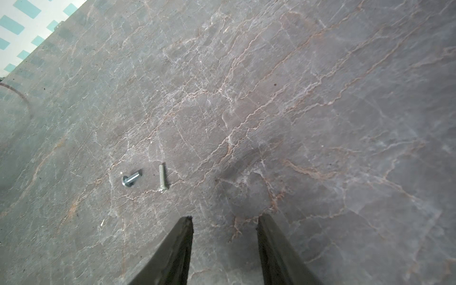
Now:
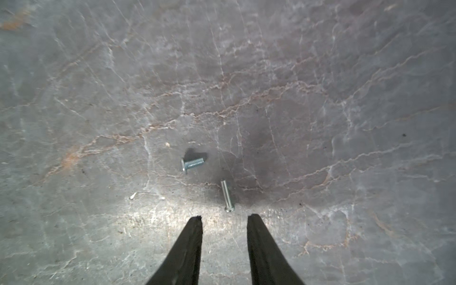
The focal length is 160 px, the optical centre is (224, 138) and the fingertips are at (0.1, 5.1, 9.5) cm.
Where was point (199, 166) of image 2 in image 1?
[139, 180]
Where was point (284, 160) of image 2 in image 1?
[193, 148]
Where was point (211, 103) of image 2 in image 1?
[143, 133]
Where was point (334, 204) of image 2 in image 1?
[245, 168]
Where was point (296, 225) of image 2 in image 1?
[219, 203]
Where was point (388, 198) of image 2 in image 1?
[293, 140]
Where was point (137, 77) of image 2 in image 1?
[106, 139]
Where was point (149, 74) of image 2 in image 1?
[112, 134]
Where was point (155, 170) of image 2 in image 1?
[115, 196]
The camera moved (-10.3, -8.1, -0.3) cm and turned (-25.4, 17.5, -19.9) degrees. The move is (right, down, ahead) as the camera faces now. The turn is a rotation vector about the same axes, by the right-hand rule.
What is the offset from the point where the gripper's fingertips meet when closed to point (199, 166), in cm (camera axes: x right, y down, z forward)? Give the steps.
Same point in image 1: (139, 180)
Lens distortion: small
Corrected for the turn = (139, 180) rotated by (25.4, -17.5, 19.9) degrees = (59, 58)
Parallax in x = 59 - 199 = -140 px
Pixels from centre = 59 - 224 = -165 px
Depth = (focal length × move right - pixels from centre × move ahead) / parallax = (160 × (-10.3) - (-165) × (-0.3)) / (-140) = (-1648 - 49.5) / (-140) = -1697.5 / (-140) = 12.1 cm
Right of the camera = (x - centre x) × depth / focal length = (199 - 224) × 12.1 / 160 = -1.9 cm
Down from the camera = (y - centre y) × depth / focal length = (166 - 138) × 12.1 / 160 = 2.1 cm
From the fingertips = (right, down, depth) - fingertips = (-1.9, 2.1, 12.1) - (0.1, 5.1, 9.5) = (-2.0, -3.0, 2.6) cm
Would closing now pinch that exact spot? no
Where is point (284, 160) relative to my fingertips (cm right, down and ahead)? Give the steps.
Same point in image 1: (193, 148)
Lens distortion: small
Corrected for the turn = (193, 148) rotated by (25.4, -17.5, 19.9) degrees = (144, 47)
Parallax in x = 144 - 284 = -140 px
Pixels from centre = 144 - 224 = -80 px
Depth = (focal length × move right - pixels from centre × move ahead) / parallax = (160 × (-10.3) - (-80) × (-0.3)) / (-140) = (-1648 - 24) / (-140) = -1672 / (-140) = 11.9 cm
Right of the camera = (x - centre x) × depth / focal length = (284 - 224) × 11.9 / 160 = 4.5 cm
Down from the camera = (y - centre y) × depth / focal length = (160 - 138) × 11.9 / 160 = 1.6 cm
From the fingertips = (right, down, depth) - fingertips = (4.5, 1.6, 11.9) - (0.1, 5.1, 9.5) = (4.4, -3.5, 2.4) cm
Would closing now pinch that exact spot? no
